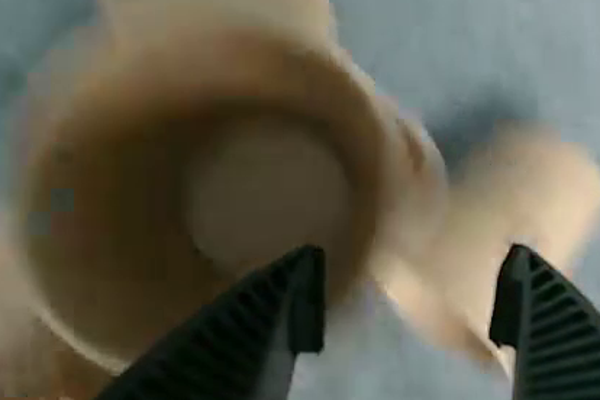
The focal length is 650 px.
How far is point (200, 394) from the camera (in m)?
0.088
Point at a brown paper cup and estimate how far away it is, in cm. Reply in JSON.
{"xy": [531, 189], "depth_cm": 26.6}
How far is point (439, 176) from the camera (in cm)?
32.2
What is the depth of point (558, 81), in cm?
34.1
